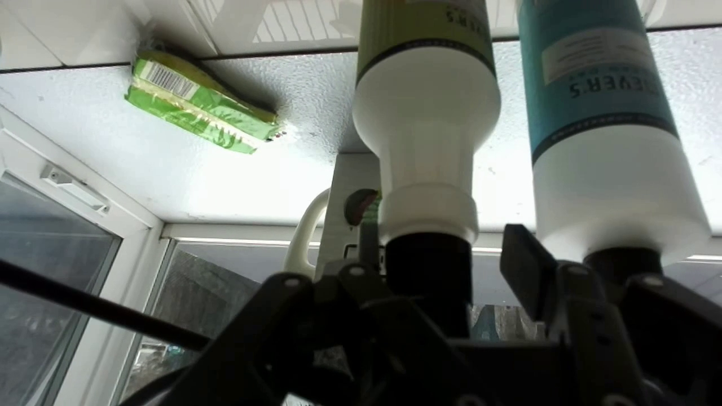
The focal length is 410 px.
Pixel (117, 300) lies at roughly 0.599 meters from the camera.
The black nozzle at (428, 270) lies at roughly 0.148 meters from the camera.
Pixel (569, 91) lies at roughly 0.186 meters from the camera.
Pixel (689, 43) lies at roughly 0.276 meters from the camera.
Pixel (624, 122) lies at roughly 0.168 meters from the camera.
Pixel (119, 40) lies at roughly 0.334 meters from the camera.
